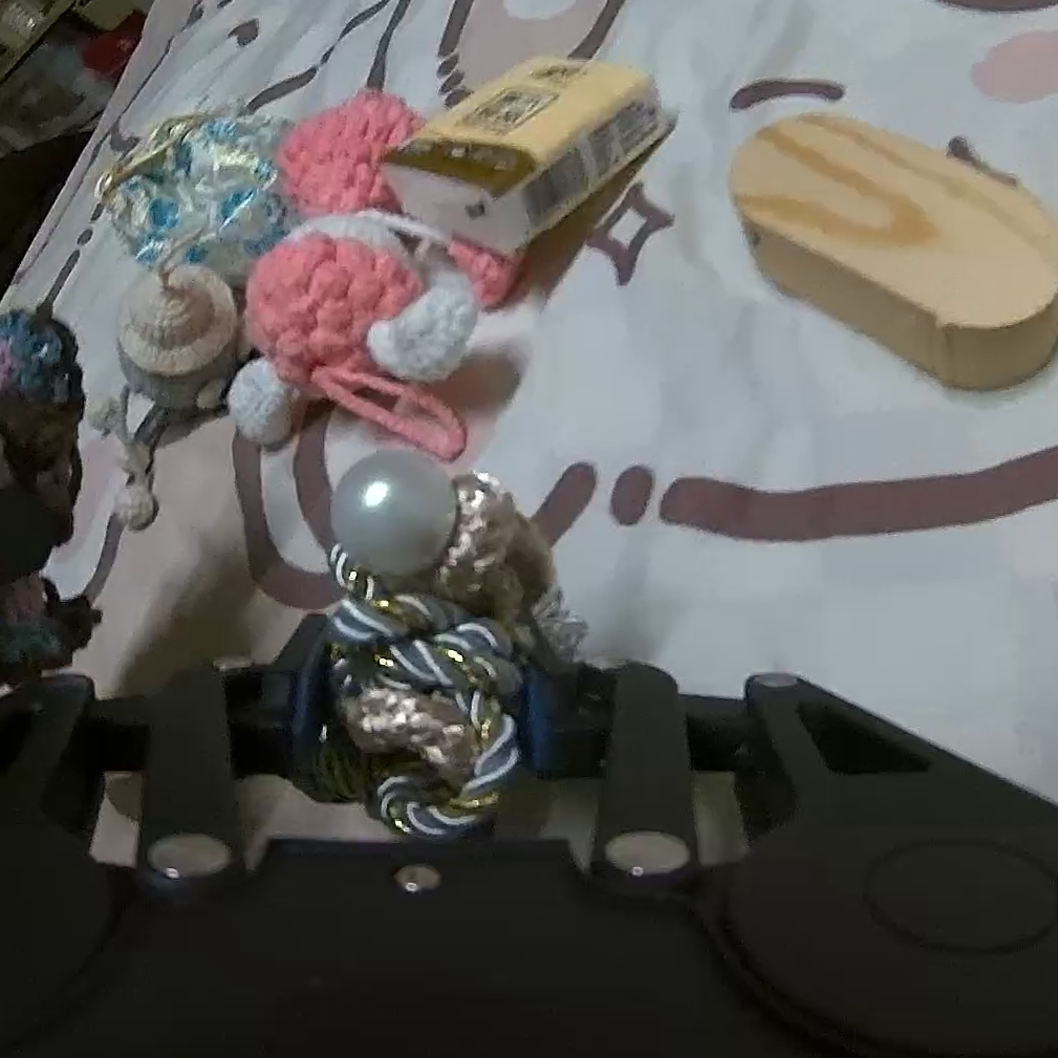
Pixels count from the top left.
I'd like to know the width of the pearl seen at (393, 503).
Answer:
1.7 centimeters
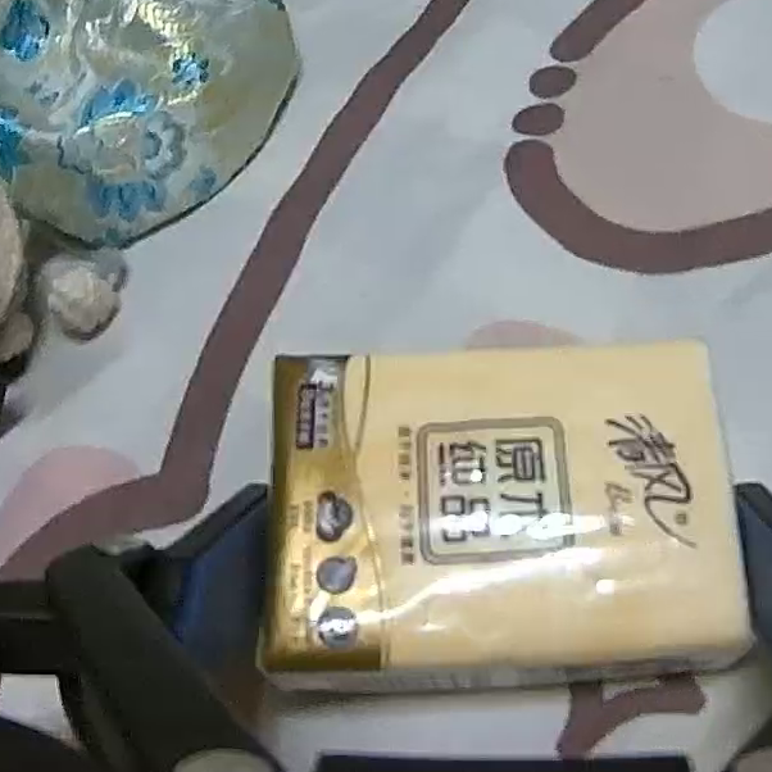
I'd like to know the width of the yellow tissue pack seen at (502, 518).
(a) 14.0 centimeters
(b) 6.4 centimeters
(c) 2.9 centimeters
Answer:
(b) 6.4 centimeters
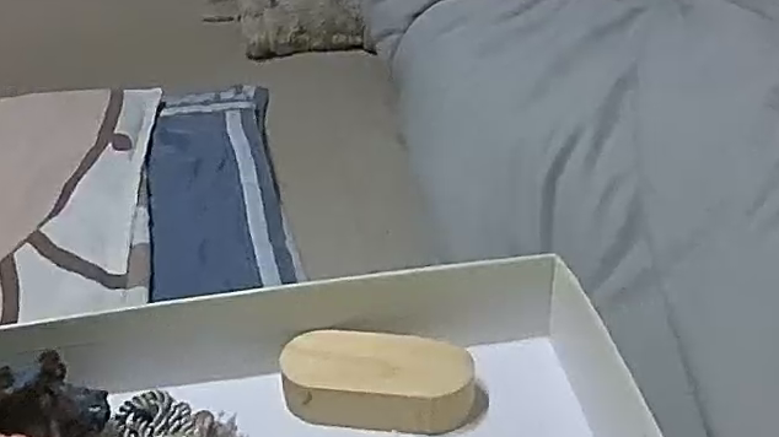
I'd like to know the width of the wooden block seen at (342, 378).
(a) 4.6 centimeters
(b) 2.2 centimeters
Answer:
(a) 4.6 centimeters
